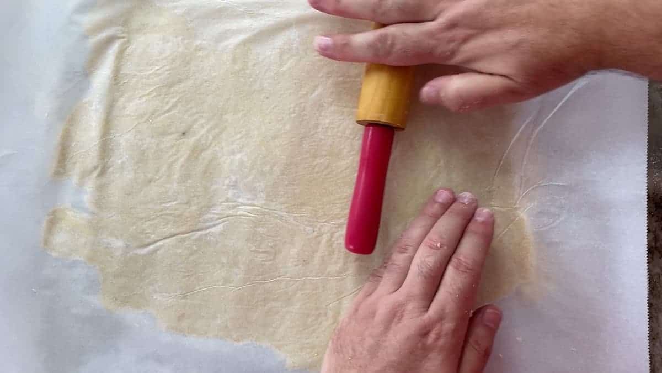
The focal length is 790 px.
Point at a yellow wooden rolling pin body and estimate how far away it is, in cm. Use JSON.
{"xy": [385, 95], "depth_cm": 54.8}
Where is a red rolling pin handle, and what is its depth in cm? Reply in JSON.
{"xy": [368, 189], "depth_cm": 55.6}
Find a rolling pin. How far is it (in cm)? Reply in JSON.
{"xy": [377, 147], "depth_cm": 55.7}
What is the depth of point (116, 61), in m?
0.611
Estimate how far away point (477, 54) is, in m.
0.536
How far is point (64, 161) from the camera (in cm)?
60.8
